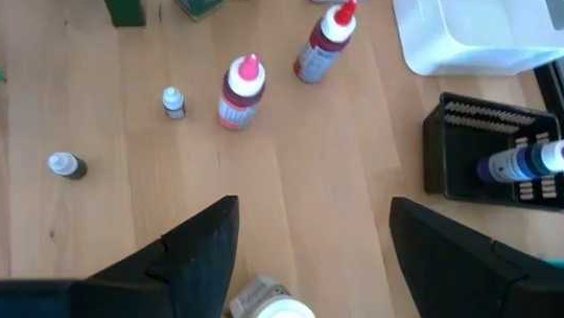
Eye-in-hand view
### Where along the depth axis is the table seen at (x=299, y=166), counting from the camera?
Maybe 0.354 meters.

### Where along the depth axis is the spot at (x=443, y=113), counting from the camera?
Maybe 0.346 meters.

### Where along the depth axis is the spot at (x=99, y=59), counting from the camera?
Maybe 0.330 meters.

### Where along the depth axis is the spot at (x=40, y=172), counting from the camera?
Maybe 0.299 meters.

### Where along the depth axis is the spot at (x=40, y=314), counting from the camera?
Maybe 0.036 meters.

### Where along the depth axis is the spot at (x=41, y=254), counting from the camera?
Maybe 0.287 meters.

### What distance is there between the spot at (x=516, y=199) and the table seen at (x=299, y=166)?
About 0.271 meters.

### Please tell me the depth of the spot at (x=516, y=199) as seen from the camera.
Its depth is about 0.401 meters.

